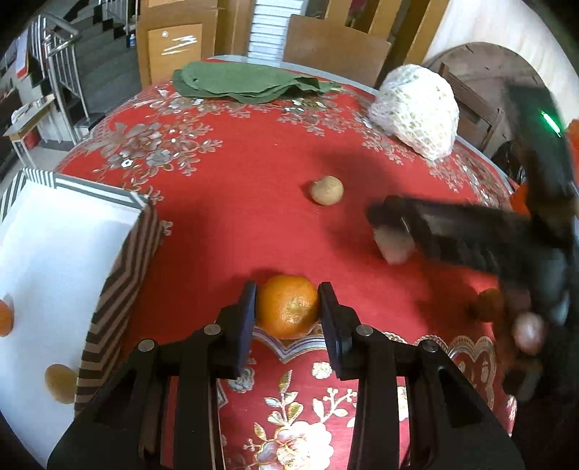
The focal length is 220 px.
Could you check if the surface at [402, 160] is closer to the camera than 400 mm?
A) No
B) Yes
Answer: B)
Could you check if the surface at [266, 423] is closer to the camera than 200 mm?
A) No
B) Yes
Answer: B)
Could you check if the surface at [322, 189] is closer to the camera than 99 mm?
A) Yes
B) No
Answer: B)
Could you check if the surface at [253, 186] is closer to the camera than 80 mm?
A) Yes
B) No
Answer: B)
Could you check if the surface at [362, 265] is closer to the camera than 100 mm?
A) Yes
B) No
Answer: B)
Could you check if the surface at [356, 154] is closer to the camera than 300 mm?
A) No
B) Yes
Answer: B)
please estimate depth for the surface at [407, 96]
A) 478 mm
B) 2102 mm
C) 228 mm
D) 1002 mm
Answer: C)
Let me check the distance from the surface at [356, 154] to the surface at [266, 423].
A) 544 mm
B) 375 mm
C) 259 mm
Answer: C)
